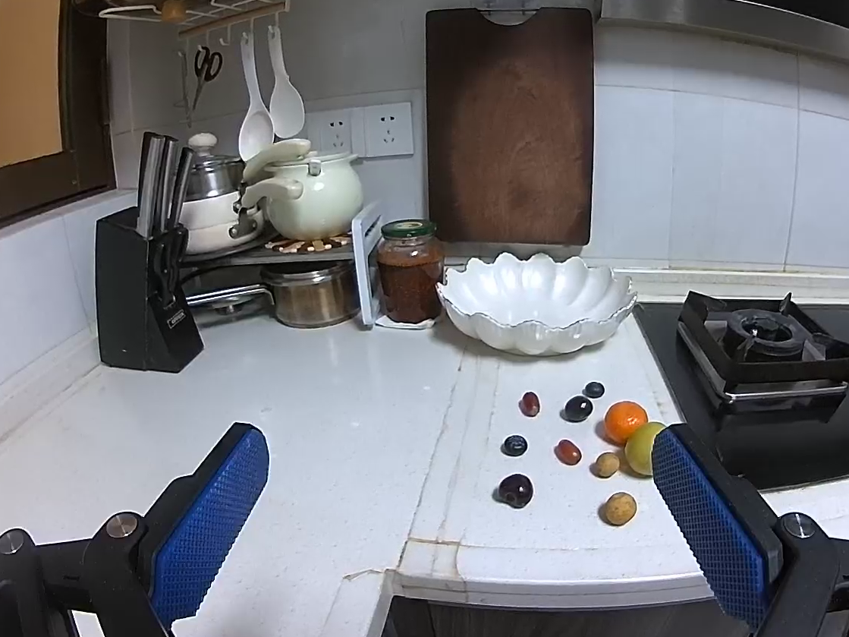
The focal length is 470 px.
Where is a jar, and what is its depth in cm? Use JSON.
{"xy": [408, 255], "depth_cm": 66.9}
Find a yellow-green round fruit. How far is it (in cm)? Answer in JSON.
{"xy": [639, 443], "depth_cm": 37.1}
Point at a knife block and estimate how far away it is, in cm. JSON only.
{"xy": [146, 327], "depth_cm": 53.9}
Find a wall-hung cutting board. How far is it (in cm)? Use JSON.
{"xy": [509, 91], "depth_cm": 68.3}
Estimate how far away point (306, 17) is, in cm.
69.6
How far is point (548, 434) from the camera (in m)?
0.449
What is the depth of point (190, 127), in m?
0.710
